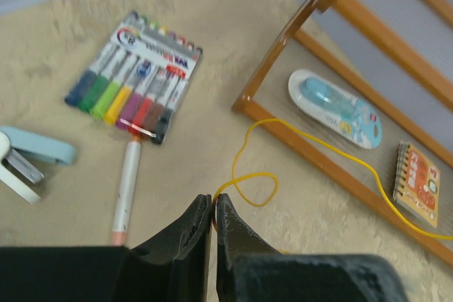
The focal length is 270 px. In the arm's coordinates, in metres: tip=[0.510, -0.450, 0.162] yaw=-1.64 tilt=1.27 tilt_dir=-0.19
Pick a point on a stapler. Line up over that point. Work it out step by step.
Stapler: at (2, 143)
Going straight down, the gripper lands at: (168, 232)
Offset right in the image ≈ -0.141 m
Offset up in the image ≈ 0.053 m
Image right, in the arm's axes = (cos(yaw), sin(yaw)) = (cos(-1.64), sin(-1.64)) = (-0.069, -0.998)
Image up, in the arm's axes = (-sin(yaw), cos(yaw)) = (0.998, -0.069)
Move = offset right × image right + offset up × image up = -0.141 × (-0.069, -0.998) + 0.053 × (0.998, -0.069) = (0.063, 0.137) m
Target = tip + move = (0.510, -0.450) + (0.063, 0.137) = (0.573, -0.313) m
Distance to move = √(0.063² + 0.137²) = 0.151 m
Lined up already (within 0.02 m)? 0.151 ≥ 0.02, so no
